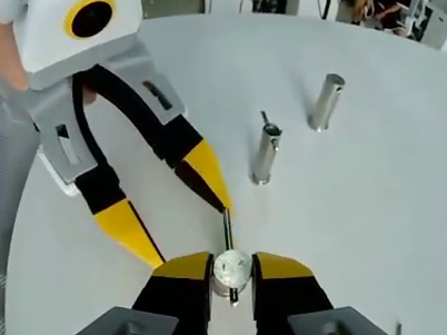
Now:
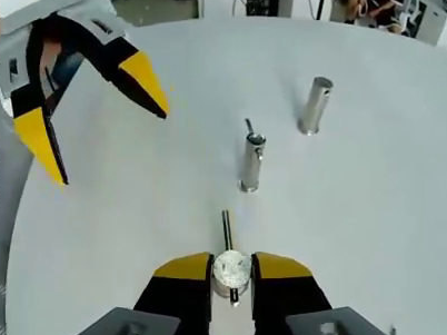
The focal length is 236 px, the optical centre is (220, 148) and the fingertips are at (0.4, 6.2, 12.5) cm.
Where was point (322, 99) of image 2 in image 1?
[333, 96]
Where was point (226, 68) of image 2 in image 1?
[235, 63]
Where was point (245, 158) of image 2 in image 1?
[259, 150]
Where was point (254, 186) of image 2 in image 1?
[265, 179]
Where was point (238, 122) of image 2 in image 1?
[249, 117]
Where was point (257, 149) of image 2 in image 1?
[273, 140]
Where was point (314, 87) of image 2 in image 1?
[326, 83]
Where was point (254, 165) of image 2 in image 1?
[267, 157]
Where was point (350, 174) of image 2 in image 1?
[359, 171]
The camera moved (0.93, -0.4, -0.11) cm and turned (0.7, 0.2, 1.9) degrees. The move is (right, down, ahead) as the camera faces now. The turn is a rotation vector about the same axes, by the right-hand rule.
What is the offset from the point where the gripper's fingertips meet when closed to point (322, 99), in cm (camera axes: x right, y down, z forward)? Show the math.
Match in image 1: (333, 96)
Lens distortion: too large to triangulate
Depth by eye ≈ 20.8 cm
Right of the camera ≈ 9.7 cm
Down from the camera ≈ -4.7 cm
From the fingertips = (right, down, depth) - fingertips = (9.7, -4.7, 20.8) - (0.4, 6.2, 12.5) = (9.3, -10.9, 8.3) cm
Between the fingers? no
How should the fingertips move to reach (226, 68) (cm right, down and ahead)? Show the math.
Match in image 1: (235, 63)
Lens distortion: small
Corrected for the turn = (235, 63) rotated by (-0.7, -0.2, -1.9) degrees = (231, 66)
Parallax in x = 231 - 226 = 5 px, too small to triangulate
Depth by eye ≈ 32.8 cm
Right of the camera ≈ 0.8 cm
Down from the camera ≈ -11.7 cm
From the fingertips = (right, down, depth) - fingertips = (0.8, -11.7, 32.8) - (0.4, 6.2, 12.5) = (0.4, -17.9, 20.3) cm
Between the fingers? no
